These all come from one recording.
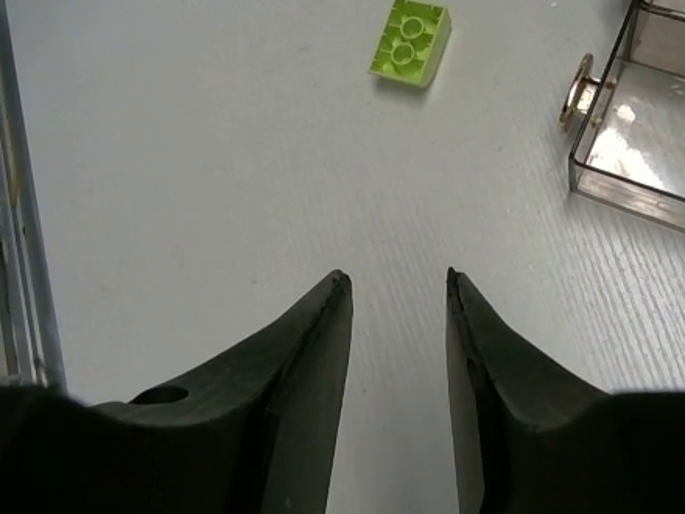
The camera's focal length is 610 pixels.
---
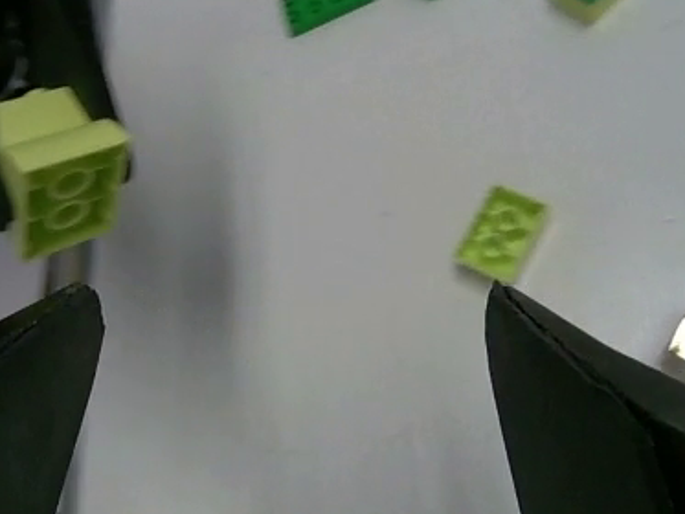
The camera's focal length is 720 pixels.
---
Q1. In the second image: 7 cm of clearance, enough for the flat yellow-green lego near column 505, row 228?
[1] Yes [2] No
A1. 1

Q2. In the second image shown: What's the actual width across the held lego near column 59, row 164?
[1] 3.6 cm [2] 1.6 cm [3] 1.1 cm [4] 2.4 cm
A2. 1

